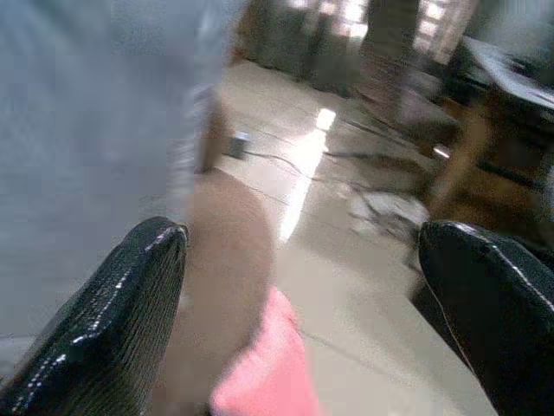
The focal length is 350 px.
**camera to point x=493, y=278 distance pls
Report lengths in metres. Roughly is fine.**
0.07

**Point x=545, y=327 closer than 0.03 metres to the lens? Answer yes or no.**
no

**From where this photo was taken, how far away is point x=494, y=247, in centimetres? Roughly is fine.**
8

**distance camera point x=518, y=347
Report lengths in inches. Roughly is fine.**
3

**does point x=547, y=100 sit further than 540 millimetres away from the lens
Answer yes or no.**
yes

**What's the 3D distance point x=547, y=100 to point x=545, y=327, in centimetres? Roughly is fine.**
111

